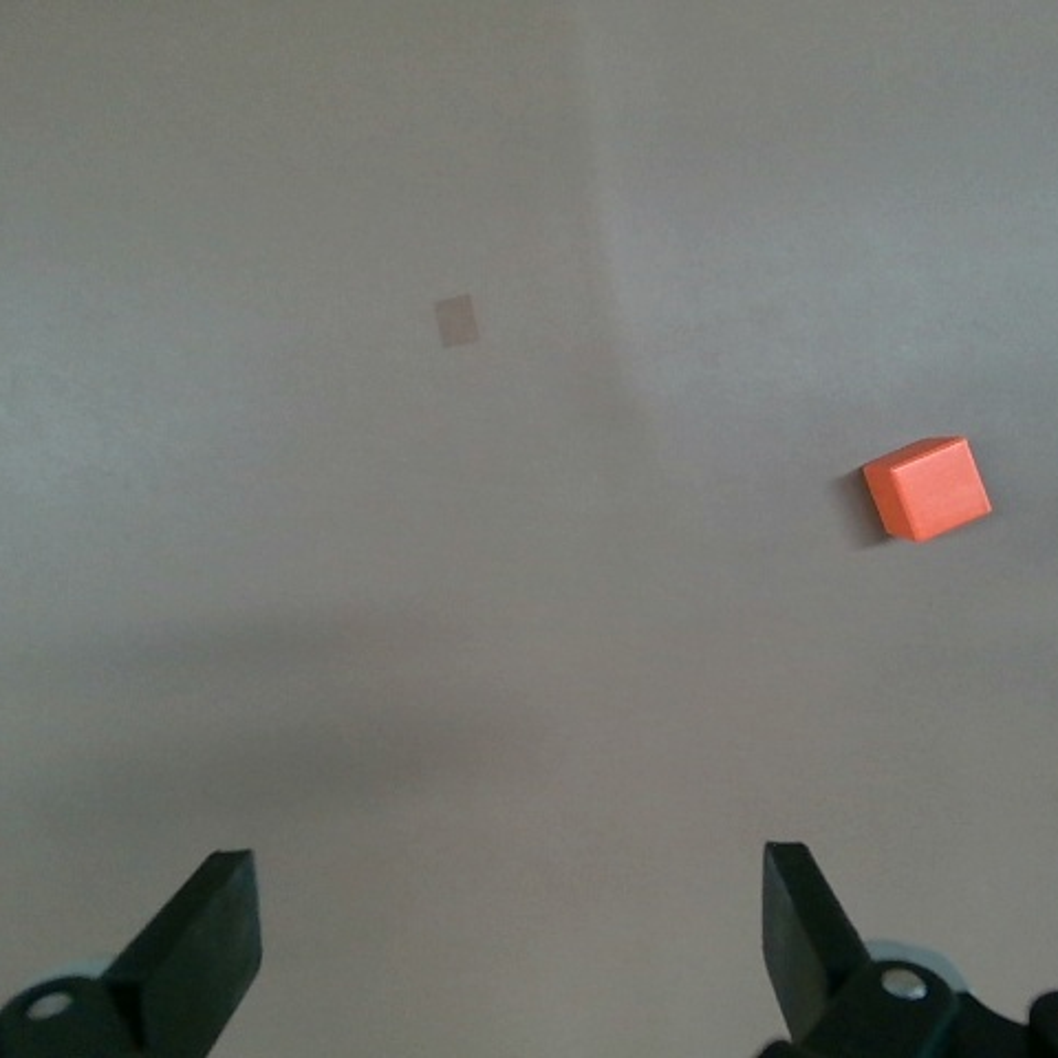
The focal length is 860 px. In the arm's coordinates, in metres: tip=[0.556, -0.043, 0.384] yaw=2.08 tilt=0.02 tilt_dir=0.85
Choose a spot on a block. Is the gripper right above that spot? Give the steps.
Block: pixel (926, 486)
Where the gripper would land: (548, 569)
Error right in the picture ≈ 0.226 m
Error up in the picture ≈ 0.051 m
Picture right, in the arm's axes = (cos(yaw), sin(yaw)) = (cos(2.08), sin(2.08)) = (-0.487, 0.873)
Picture up, in the arm's axes = (-sin(yaw), cos(yaw)) = (-0.873, -0.487)
Move = error right × picture right + error up × picture up = 0.226 × (-0.487, 0.873) + 0.051 × (-0.873, -0.487) = (-0.155, 0.172) m
Target = tip + move = (0.556, -0.043) + (-0.155, 0.172) = (0.401, 0.129) m
Length of the move = √((-0.155)² + 0.172²) = 0.232 m
Lined up (within 0.02 m)? 0.232 ≥ 0.02, so no
